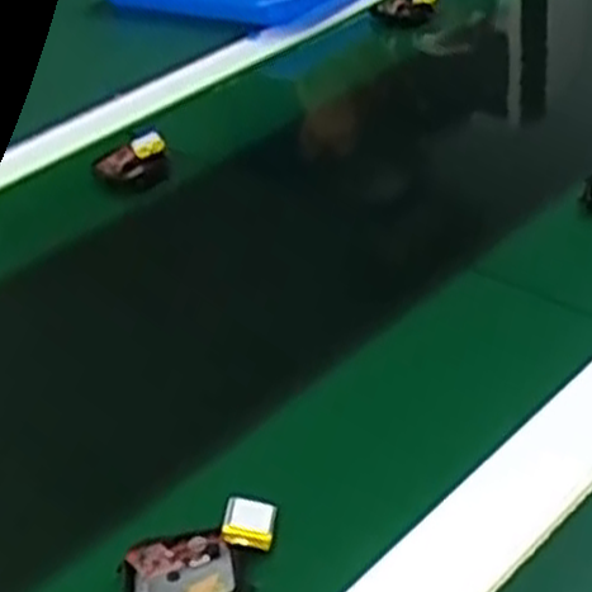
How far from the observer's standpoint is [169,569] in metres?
0.355

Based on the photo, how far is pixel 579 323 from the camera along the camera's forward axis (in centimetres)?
46.5

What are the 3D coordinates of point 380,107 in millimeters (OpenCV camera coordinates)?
(120, -265, 1408)

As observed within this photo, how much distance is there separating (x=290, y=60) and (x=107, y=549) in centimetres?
53.1

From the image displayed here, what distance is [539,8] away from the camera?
2.090 m

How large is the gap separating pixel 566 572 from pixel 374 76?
1.066 metres

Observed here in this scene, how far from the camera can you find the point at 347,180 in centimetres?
151.5

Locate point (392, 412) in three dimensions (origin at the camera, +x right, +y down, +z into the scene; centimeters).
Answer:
(4.4, 5.3, 44.8)

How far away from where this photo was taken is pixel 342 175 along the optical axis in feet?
4.938

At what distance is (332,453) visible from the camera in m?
0.425

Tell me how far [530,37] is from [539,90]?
230 millimetres

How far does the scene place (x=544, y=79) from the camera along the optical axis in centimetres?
237.6

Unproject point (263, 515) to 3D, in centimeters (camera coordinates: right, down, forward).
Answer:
(-1.2, 8.4, 38.3)

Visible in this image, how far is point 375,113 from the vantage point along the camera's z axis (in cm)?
141.5

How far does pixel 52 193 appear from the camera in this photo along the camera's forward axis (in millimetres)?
717

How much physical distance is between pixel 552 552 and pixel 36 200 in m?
0.487
